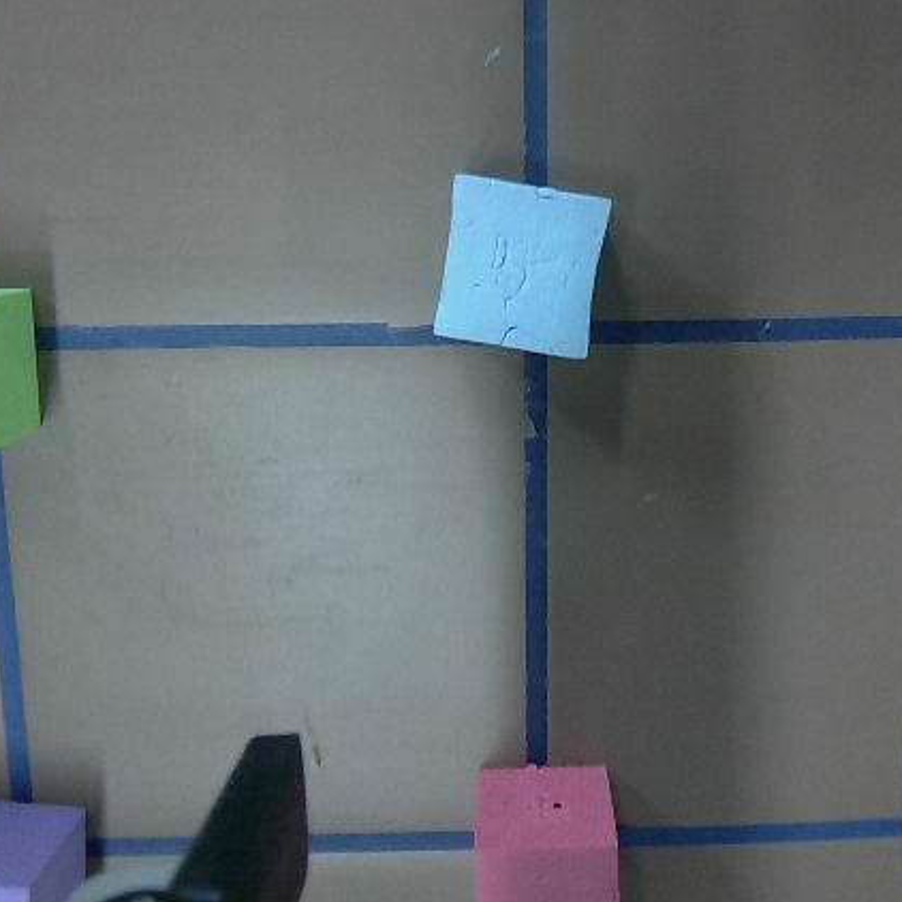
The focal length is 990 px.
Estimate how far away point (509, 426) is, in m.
0.44
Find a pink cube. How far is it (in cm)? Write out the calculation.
Position in the image: (543, 828)
Edge pixels: (477, 834), (616, 834)
Span in the image = 616 − 477 = 139 px
Physical span ≈ 5.8 cm
Distance from the camera = focal length × physical span / span in the image = 990 × 5.8 / 139 = 41.3 cm
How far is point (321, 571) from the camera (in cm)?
44.8
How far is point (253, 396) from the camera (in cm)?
43.3
